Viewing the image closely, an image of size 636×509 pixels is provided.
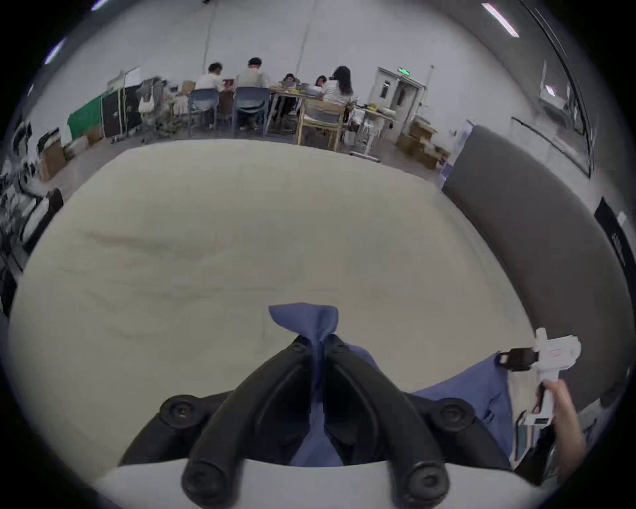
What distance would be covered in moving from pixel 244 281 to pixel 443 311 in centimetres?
42.2

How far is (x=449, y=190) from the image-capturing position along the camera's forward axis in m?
0.947

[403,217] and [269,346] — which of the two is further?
[403,217]

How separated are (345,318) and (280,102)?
154.86 inches

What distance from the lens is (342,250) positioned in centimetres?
40.6

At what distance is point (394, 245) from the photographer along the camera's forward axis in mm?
466

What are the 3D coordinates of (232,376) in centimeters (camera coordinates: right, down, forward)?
(-11.4, 16.1, 20.1)

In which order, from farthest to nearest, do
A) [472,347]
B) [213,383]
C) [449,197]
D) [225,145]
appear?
[449,197]
[225,145]
[472,347]
[213,383]

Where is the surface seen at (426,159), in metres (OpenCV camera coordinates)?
(2.881, -2.542, 4.068)

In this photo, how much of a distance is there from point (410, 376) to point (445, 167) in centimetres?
500.9

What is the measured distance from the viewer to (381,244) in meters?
0.455

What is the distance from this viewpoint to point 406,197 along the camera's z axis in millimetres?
714

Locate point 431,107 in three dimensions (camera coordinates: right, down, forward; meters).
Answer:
(3.596, -4.697, 4.028)

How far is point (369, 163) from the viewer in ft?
3.027

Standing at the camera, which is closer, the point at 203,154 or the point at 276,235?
the point at 276,235

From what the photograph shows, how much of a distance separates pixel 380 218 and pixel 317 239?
0.769 feet

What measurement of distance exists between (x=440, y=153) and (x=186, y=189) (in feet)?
18.586

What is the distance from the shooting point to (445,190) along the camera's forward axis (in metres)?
0.980

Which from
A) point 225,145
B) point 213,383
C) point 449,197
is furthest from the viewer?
point 449,197

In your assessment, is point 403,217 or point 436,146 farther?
point 436,146

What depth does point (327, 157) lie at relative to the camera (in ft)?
2.690

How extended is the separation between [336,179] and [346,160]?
28.1 cm

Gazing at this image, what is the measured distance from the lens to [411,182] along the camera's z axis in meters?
0.886
